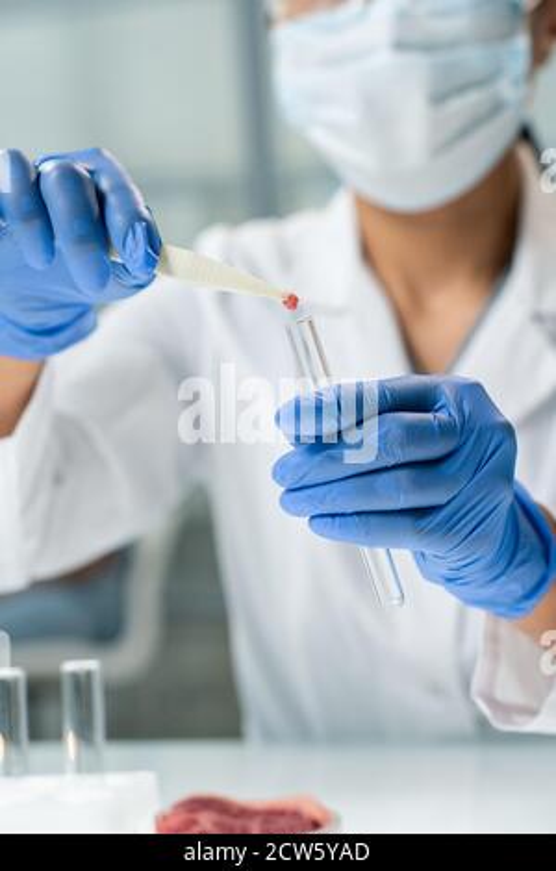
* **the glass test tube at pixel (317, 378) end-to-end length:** 0.145 m
